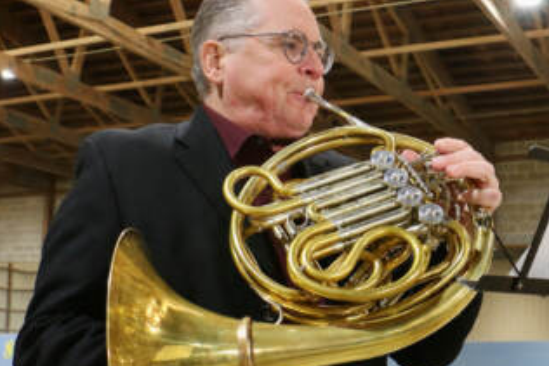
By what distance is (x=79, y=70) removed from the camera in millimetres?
13065

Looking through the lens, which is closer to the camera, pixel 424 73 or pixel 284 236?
pixel 284 236

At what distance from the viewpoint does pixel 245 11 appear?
5.23ft

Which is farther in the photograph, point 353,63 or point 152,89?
point 152,89

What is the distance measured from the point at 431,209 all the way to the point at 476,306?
0.21m

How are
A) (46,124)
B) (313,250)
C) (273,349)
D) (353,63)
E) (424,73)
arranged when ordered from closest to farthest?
(273,349) → (313,250) → (353,63) → (424,73) → (46,124)

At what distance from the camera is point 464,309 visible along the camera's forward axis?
147cm

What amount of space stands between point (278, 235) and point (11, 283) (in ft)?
69.0

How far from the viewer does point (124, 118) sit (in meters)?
14.6

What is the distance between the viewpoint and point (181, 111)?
16.7m

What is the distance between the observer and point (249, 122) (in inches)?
62.3

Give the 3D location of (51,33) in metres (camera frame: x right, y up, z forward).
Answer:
(-3.22, 2.17, 12.55)

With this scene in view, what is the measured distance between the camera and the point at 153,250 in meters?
1.39

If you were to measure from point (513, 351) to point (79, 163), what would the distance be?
1226 cm

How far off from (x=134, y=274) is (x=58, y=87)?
12.0 metres

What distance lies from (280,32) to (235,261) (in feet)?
1.54

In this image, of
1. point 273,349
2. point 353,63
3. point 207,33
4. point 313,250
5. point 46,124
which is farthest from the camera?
point 46,124

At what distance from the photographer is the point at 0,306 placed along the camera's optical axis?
21.1m

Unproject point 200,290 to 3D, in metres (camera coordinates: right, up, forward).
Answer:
(-0.12, -0.17, 1.38)

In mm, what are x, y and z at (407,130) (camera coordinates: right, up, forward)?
(2759, 1080, 17445)

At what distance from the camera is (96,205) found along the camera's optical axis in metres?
1.41

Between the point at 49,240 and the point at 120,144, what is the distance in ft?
0.65
